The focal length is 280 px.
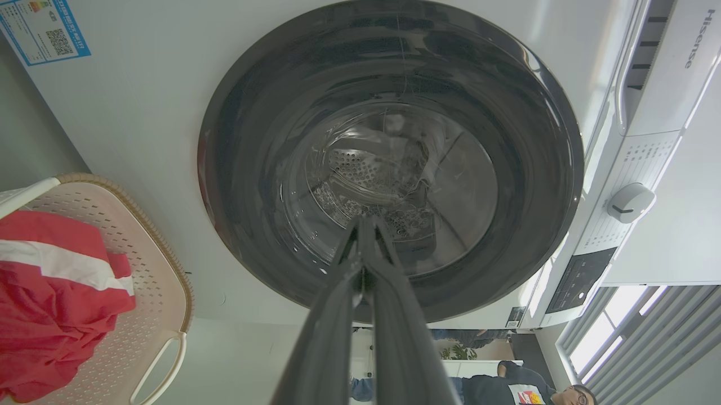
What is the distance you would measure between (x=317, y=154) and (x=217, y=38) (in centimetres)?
16.7

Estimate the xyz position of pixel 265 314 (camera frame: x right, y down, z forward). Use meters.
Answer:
(-0.202, 0.212, 0.568)

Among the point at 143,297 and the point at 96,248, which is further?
the point at 143,297

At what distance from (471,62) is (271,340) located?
1.198 m

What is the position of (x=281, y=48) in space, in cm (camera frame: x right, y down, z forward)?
(-7.9, -16.2, 26.5)

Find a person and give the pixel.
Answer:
(524, 388)

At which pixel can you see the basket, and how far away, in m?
(158, 270), 0.414 m

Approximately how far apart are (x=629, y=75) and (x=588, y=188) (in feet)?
0.461

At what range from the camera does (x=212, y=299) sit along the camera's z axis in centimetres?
55.8

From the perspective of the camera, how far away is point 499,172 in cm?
32.9

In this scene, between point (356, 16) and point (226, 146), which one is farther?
point (226, 146)

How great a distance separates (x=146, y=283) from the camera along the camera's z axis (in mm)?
423

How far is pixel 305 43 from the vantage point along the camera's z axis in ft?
0.859

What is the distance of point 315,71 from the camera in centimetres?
28.0

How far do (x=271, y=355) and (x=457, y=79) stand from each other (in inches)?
47.64

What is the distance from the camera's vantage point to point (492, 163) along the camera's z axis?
32.7cm

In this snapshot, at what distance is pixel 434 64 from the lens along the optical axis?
0.264m

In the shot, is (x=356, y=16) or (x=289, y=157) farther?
(x=289, y=157)

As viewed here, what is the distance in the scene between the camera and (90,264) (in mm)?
344
